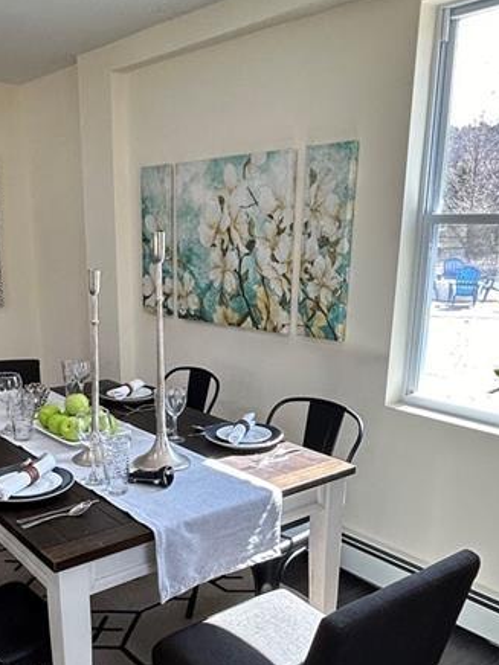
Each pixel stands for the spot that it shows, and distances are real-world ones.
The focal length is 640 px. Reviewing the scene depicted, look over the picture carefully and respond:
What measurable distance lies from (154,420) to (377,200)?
4.16ft

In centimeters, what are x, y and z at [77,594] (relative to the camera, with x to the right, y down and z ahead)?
(-41, 63, 143)

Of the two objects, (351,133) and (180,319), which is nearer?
(351,133)

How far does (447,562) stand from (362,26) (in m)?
2.24

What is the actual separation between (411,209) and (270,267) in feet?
2.47

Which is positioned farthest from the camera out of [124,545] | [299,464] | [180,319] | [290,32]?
[180,319]

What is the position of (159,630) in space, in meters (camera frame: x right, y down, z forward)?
(-0.35, 1.17, 2.35)

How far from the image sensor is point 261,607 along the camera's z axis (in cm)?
173

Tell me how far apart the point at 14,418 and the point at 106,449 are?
558mm

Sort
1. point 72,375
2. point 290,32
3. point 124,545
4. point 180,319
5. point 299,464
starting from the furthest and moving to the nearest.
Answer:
point 180,319 → point 290,32 → point 72,375 → point 299,464 → point 124,545

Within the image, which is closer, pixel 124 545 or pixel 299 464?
pixel 124 545

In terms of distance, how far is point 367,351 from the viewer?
9.34 ft

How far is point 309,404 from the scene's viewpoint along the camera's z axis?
9.73ft

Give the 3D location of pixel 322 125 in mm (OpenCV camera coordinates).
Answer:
(302, -869, 2967)

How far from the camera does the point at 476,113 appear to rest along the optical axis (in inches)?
102

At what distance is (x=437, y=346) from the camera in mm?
2745

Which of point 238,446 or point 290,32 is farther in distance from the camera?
point 290,32

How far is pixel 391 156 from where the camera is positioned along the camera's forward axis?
2.72 m

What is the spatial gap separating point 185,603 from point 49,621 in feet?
3.81

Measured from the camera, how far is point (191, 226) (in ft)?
11.8

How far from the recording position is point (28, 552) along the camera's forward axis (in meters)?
1.48

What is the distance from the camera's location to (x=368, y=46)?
2.79 m

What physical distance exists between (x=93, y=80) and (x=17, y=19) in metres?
0.72
